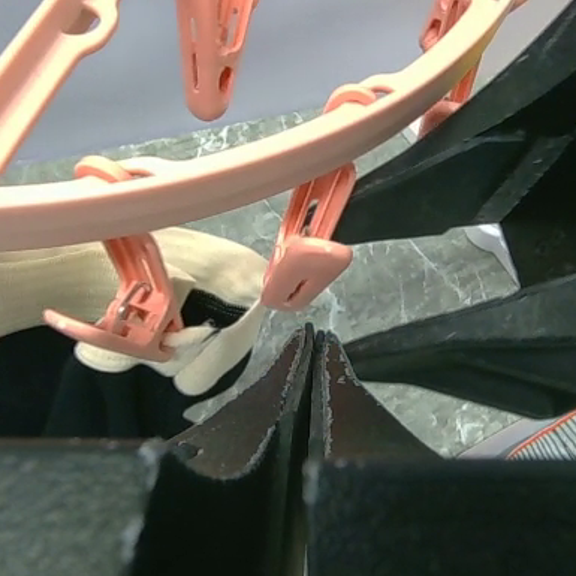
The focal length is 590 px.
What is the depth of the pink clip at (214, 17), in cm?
19.1
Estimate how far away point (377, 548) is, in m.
0.03
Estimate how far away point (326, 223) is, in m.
0.16
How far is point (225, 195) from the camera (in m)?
0.12
